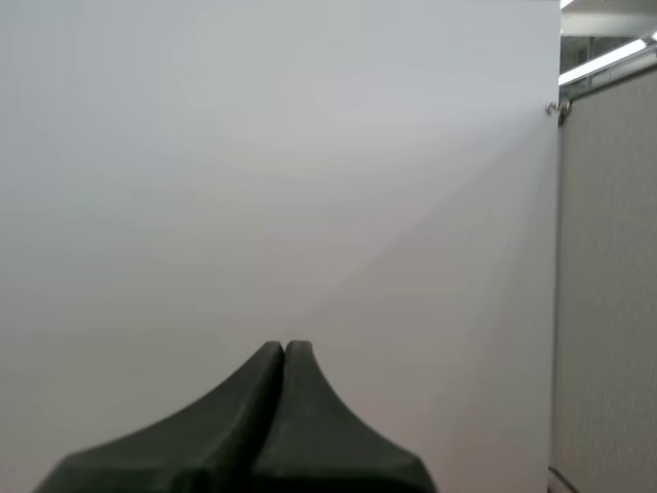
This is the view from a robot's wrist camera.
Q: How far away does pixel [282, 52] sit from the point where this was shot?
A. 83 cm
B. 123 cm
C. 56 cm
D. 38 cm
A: C
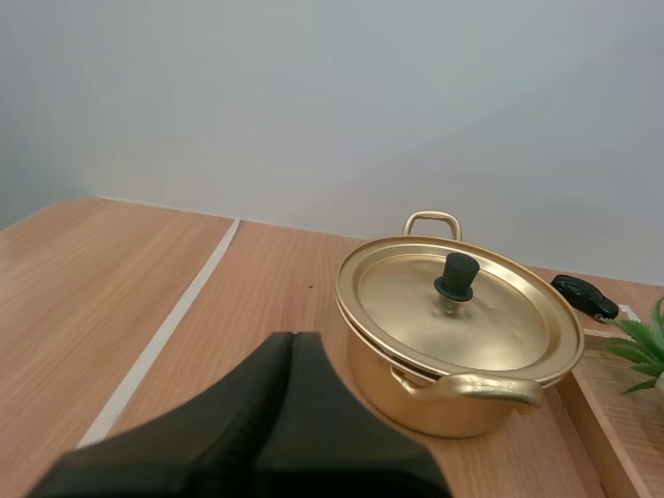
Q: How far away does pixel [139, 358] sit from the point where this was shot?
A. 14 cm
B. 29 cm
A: B
